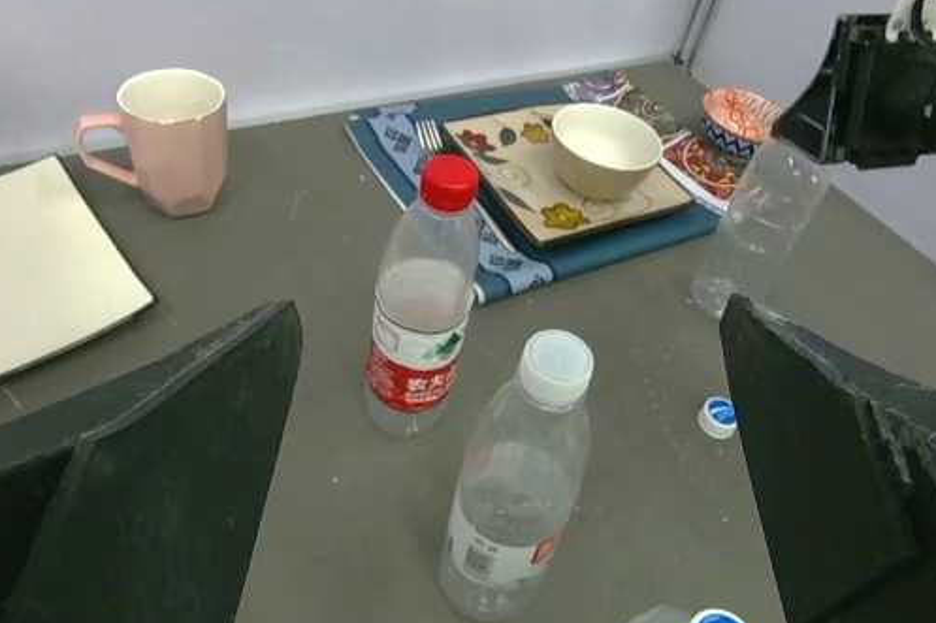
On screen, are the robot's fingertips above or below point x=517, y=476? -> above
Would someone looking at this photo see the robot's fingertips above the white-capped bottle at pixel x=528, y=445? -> yes
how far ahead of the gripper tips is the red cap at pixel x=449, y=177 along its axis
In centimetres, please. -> 19.6
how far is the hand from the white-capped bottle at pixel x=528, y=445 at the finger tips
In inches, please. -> 8.4
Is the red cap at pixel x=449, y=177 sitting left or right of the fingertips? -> left
